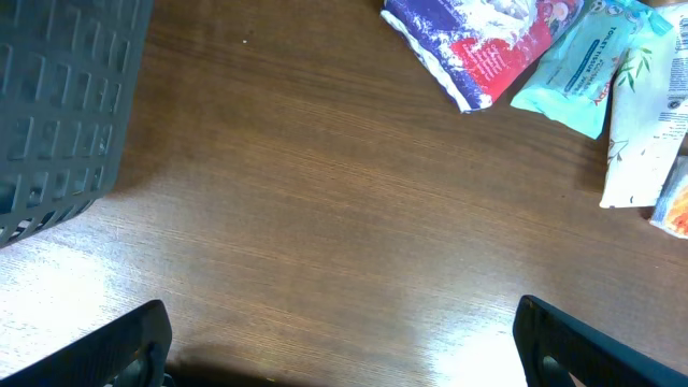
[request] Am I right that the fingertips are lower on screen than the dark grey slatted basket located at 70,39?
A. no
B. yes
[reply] B.
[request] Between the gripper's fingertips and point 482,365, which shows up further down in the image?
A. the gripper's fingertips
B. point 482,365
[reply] B.
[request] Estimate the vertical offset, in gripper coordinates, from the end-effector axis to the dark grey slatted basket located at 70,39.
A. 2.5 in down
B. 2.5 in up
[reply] B.
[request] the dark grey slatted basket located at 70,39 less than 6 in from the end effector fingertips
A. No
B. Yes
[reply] A.
